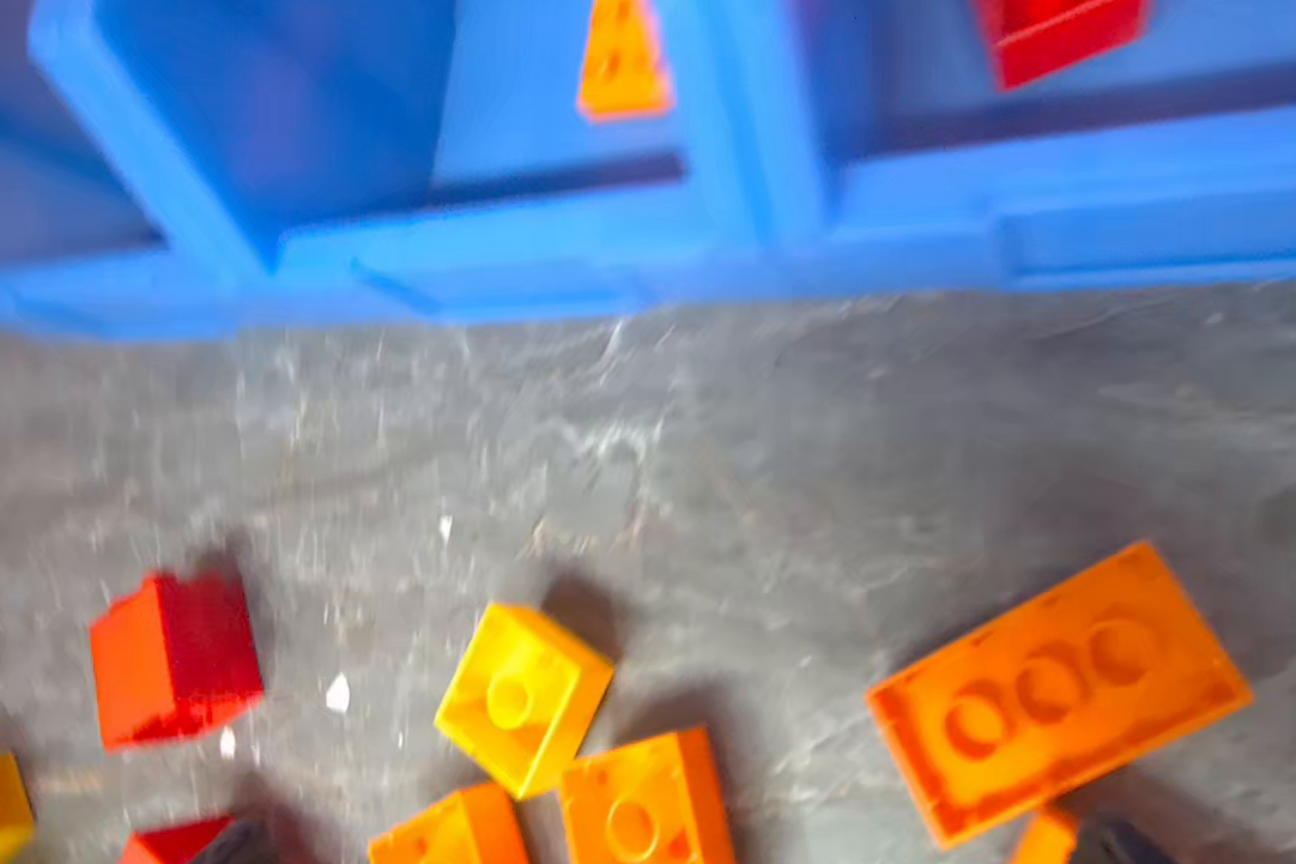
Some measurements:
[request] Held up as a printed transparency and seen from its reverse side, which side of the yellow square brick at [528, 681] would the orange brick at [1096, 676] be on, left or right?
A: right
B: left
[reply] B
[request] Along the camera's left-right direction, which way would the yellow square brick at [528, 681] have to move to get closer to the orange brick at [1096, 676]: right or left?
A: right
B: left
[reply] A
